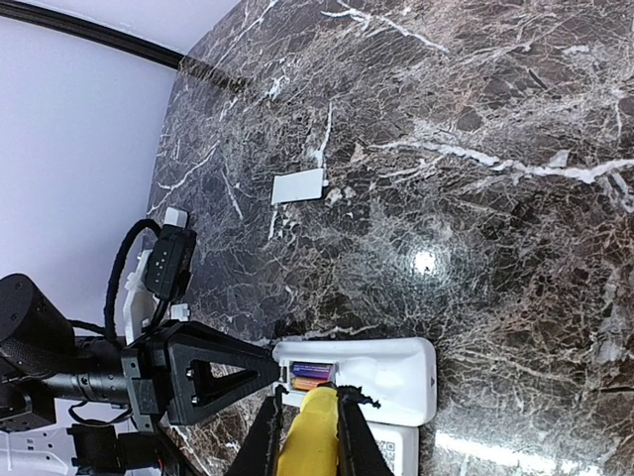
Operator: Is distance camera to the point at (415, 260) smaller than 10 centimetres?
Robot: No.
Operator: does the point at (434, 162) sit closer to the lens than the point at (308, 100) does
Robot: Yes.
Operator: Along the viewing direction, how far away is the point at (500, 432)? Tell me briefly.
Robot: Approximately 13.5 centimetres.
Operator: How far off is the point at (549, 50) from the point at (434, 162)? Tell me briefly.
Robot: About 10.1 centimetres, straight-line.
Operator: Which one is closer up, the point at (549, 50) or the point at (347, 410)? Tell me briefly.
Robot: That's the point at (347, 410).
